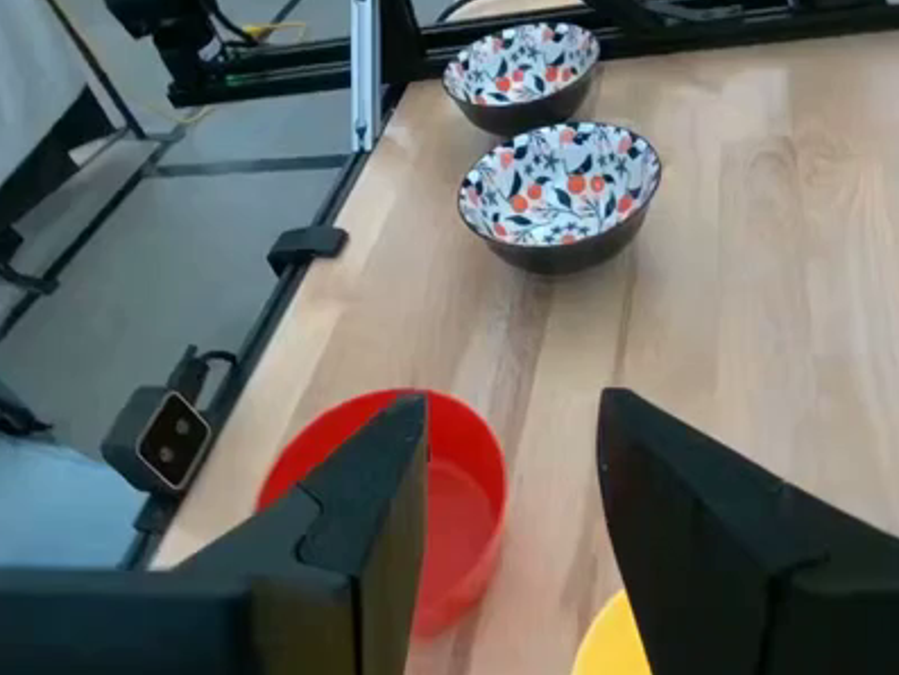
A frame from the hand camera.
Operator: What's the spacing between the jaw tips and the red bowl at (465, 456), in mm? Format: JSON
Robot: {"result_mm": 261}
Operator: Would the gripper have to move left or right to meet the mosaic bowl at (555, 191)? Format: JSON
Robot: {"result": "right"}
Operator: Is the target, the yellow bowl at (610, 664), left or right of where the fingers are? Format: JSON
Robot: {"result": "right"}
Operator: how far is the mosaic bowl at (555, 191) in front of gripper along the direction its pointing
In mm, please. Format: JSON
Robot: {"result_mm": 401}
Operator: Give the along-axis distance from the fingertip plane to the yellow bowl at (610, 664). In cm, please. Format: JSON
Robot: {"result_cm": 10.6}
